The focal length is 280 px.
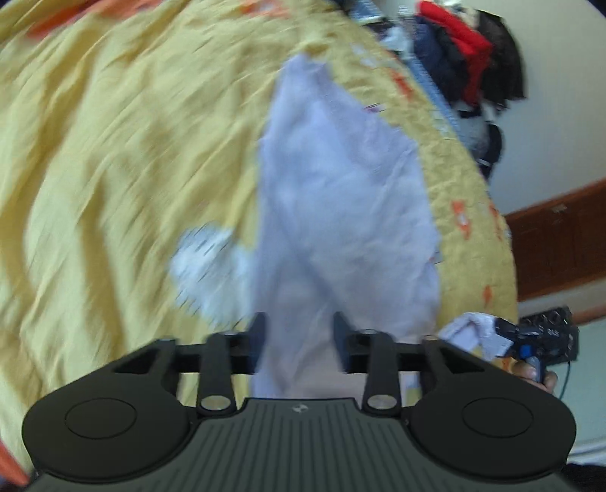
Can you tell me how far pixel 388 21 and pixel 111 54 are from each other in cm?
80.1

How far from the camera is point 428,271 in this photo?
0.369 meters

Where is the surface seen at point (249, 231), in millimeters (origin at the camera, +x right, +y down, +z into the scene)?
(-37, -15, 207)

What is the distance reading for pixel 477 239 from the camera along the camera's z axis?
23.30 inches

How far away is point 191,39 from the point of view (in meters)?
0.208

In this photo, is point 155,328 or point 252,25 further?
point 252,25

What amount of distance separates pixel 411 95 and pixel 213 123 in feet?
1.805

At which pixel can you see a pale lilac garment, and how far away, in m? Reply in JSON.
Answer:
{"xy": [341, 197], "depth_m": 0.281}

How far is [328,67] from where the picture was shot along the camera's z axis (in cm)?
33.8

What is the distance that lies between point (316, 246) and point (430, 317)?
0.716ft

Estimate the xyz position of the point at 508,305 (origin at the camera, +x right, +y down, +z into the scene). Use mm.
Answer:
(654, 166, 700)

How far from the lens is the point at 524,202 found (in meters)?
1.771

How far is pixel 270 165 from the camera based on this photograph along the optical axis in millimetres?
229

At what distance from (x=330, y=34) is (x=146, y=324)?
1.607 feet

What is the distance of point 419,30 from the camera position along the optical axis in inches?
43.55

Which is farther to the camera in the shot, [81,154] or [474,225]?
[474,225]

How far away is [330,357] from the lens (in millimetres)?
228

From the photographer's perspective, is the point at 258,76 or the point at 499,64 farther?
the point at 499,64
